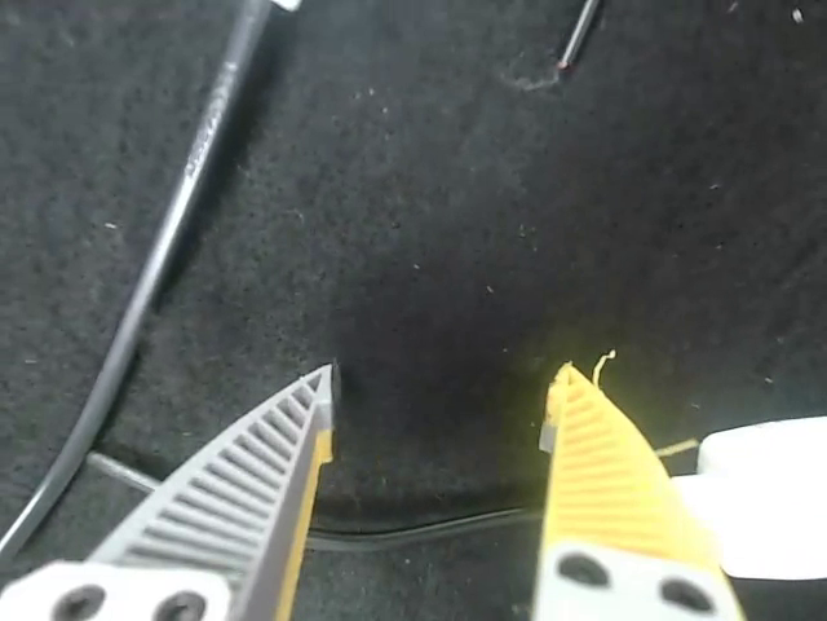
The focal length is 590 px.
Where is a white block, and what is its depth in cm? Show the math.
Location: (763, 492)
Edge pixels: (750, 426), (750, 578)
Size in the image = 578 − 426 = 152 px
True size ≈ 3.2 cm
Distance from the camera = focal length × true size ÷ size in the image = 590 × 3.2 ÷ 152 = 12.4 cm
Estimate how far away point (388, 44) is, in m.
0.102
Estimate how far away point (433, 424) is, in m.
0.128
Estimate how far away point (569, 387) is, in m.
0.114
